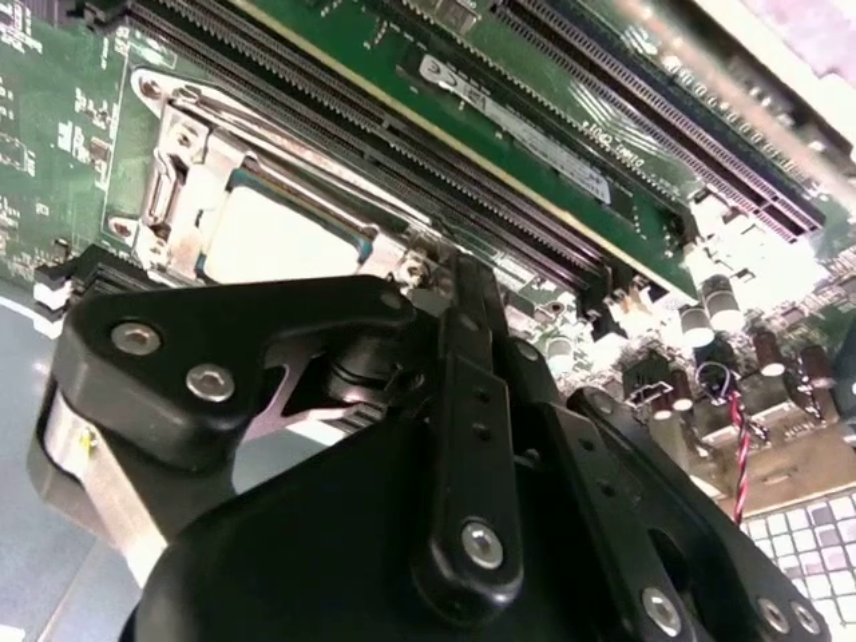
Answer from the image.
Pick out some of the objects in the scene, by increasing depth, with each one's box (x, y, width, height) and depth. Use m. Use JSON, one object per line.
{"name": "black memory slot", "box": [492, 0, 332, 241], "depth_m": 0.098}
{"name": "black memory slot", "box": [130, 3, 472, 287], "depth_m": 0.128}
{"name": "cylindrical capacitor", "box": [702, 276, 42, 57], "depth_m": 0.147}
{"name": "cylindrical capacitor", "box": [752, 330, 33, 47], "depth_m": 0.150}
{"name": "red and black wire", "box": [729, 391, 21, 135], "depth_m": 0.151}
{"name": "cylindrical capacitor", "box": [679, 305, 35, 43], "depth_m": 0.151}
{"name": "cylindrical capacitor", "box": [800, 345, 35, 44], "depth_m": 0.155}
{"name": "cylindrical capacitor", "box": [546, 337, 28, 39], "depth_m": 0.168}
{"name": "cylindrical capacitor", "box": [669, 368, 24, 44], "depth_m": 0.169}
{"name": "cylindrical capacitor", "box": [651, 395, 22, 25], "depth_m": 0.174}

